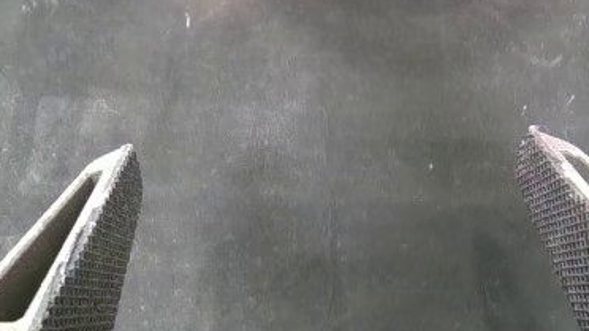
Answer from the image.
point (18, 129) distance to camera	21.6 centimeters
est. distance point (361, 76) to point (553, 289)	11.7 centimeters
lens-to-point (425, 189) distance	21.0 centimeters
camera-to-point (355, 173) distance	21.2 centimeters
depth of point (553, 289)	20.1 centimeters
